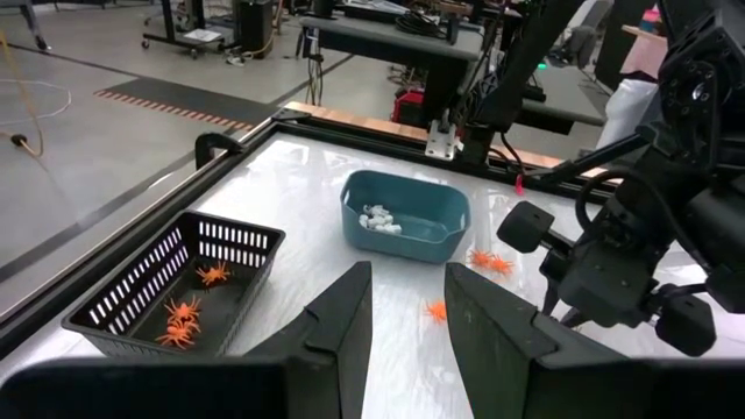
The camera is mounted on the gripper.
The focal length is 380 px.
Input: Figure out the distance from the fingertips to the blue bin at pixel column 409, row 215. Measure in cm. No need to be exact.
Output: Looks like 41 cm.
